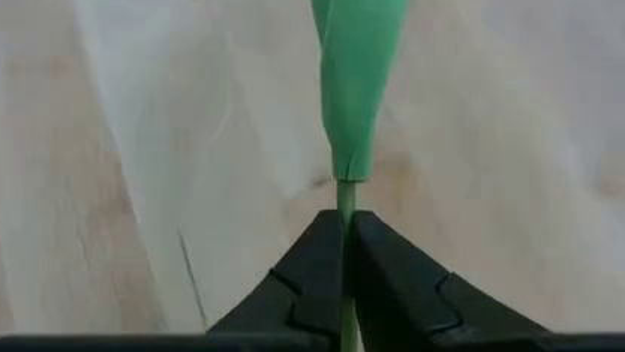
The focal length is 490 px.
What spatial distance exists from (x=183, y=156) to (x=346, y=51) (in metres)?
0.078

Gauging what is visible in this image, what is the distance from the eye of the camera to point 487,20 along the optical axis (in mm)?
166

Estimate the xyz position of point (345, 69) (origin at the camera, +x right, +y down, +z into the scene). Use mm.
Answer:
(7, -22, 101)

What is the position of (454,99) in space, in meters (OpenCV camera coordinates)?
(0.047, -0.025, 0.161)

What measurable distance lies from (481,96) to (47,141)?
0.145 metres

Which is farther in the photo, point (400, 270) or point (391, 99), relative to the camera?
point (391, 99)

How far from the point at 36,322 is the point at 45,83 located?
7.9 cm

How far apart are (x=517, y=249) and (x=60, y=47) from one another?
167 mm

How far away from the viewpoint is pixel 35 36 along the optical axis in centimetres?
16.9

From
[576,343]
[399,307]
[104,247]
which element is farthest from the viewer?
[104,247]

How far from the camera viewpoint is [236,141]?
159mm

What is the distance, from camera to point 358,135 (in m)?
0.103

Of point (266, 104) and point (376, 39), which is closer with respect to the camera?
point (376, 39)

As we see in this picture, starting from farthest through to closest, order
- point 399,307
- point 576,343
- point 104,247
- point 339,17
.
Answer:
point 104,247
point 339,17
point 399,307
point 576,343

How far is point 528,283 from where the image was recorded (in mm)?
148

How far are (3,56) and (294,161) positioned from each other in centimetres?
11.0

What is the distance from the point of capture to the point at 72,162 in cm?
15.9

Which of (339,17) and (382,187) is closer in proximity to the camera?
(339,17)

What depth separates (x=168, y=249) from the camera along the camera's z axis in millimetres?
152

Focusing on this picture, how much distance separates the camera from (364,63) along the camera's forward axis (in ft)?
0.332

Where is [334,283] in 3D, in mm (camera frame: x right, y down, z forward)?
(3, 16, 73)

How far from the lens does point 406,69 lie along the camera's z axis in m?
0.163

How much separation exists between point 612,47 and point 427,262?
13.1 cm
